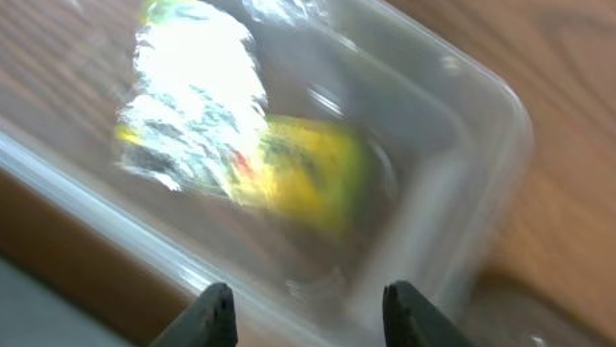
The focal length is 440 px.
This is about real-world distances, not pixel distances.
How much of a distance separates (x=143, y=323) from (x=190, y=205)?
0.065 meters

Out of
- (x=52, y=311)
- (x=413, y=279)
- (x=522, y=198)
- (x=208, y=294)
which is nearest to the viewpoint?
(x=208, y=294)

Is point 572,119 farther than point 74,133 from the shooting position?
Yes

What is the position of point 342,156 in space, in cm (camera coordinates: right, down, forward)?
(2.1, -1.1, 26.5)

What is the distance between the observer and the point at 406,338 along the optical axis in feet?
0.233

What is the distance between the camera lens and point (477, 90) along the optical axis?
29.0cm

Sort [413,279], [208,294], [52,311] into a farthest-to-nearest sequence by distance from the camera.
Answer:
[413,279] > [52,311] > [208,294]

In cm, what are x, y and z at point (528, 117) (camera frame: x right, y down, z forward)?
(14.9, -3.8, 29.1)

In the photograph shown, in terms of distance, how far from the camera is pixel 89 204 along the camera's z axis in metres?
0.238

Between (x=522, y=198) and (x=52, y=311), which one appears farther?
(x=522, y=198)

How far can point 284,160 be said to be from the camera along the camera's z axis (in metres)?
0.258

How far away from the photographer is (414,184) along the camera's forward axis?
269 mm

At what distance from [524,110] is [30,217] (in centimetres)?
30.8

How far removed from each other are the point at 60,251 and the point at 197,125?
98mm

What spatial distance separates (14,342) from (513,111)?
1.048 feet

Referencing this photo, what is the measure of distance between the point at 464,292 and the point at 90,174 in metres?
0.224

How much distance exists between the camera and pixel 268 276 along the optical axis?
9.63 inches

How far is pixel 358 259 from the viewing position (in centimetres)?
25.4

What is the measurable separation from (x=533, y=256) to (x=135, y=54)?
0.895 feet

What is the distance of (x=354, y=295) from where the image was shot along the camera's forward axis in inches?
9.81

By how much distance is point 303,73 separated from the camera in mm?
269

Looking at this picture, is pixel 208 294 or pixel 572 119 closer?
pixel 208 294

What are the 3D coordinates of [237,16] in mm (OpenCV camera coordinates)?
(-44, -98, 268)
